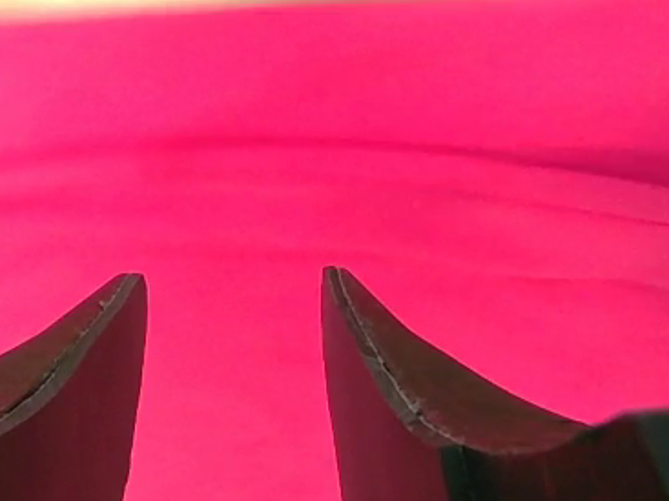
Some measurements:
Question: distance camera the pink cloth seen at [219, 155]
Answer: About 9.4 in.

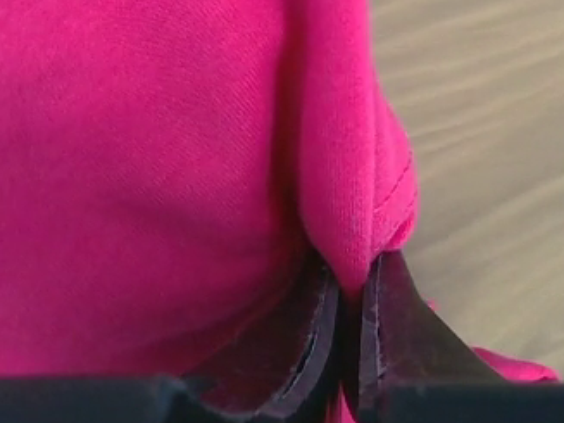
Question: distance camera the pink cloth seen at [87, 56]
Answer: About 5.0 in.

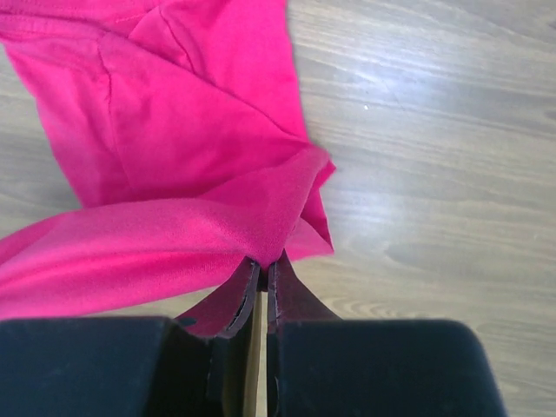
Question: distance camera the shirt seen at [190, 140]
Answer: About 11.2 in.

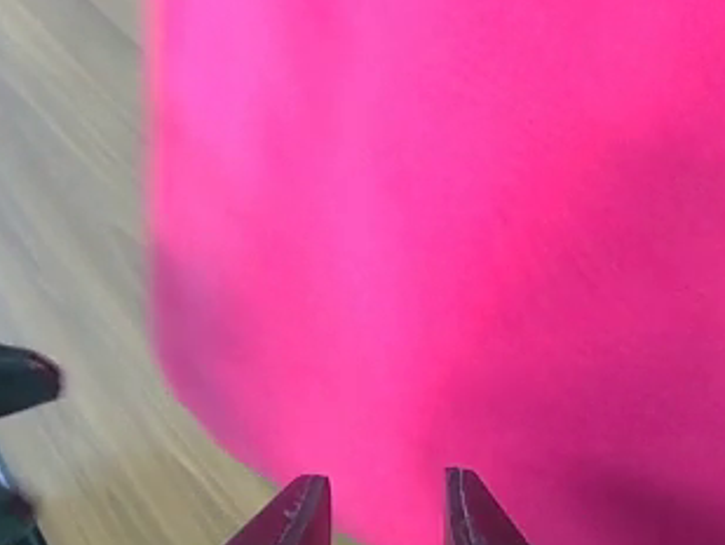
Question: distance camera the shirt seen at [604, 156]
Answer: About 7.2 in.

